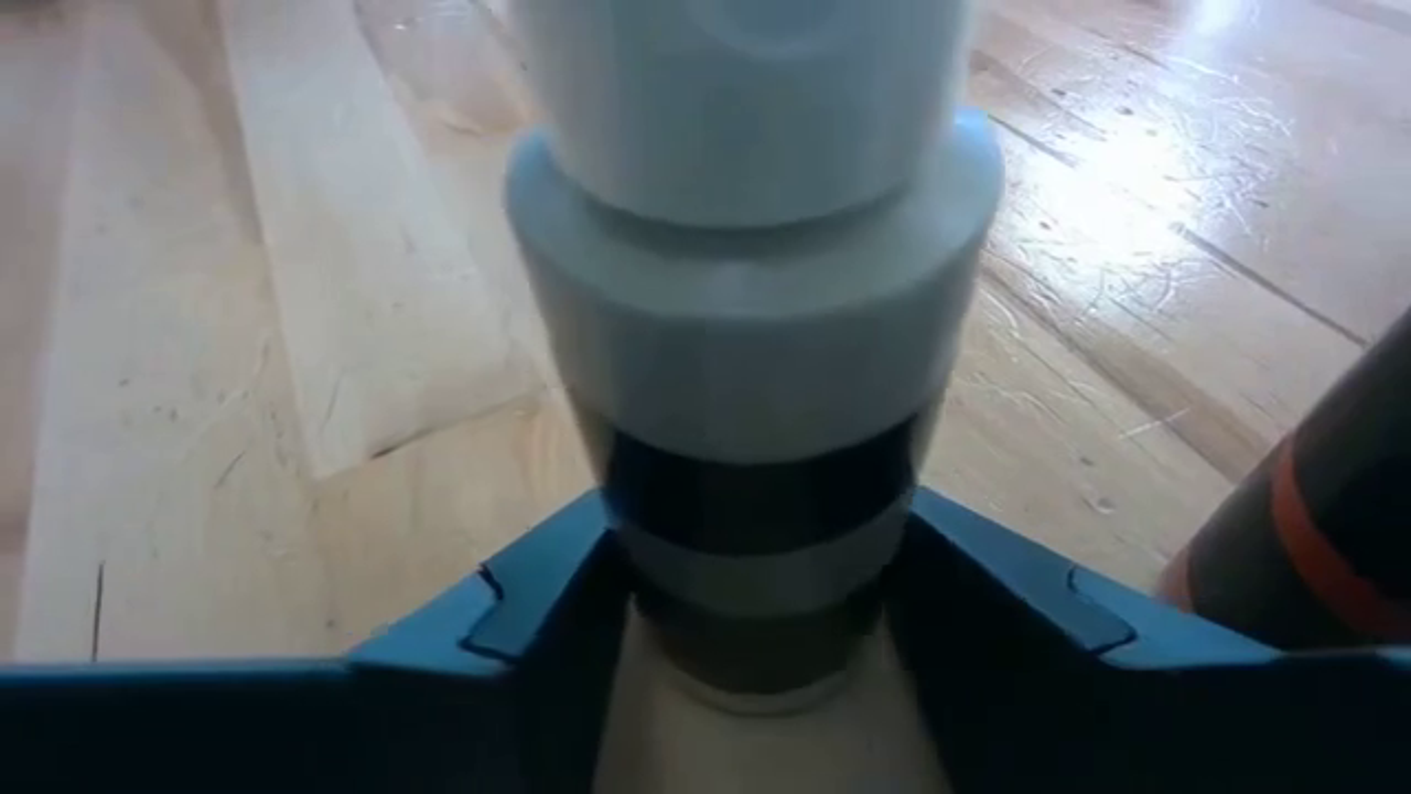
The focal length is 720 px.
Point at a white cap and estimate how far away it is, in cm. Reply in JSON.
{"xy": [746, 111], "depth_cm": 4.4}
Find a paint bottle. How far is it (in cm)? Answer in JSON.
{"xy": [1290, 570], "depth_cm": 7.2}
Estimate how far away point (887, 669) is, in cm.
9.8
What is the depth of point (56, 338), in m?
0.156
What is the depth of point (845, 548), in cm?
7.4
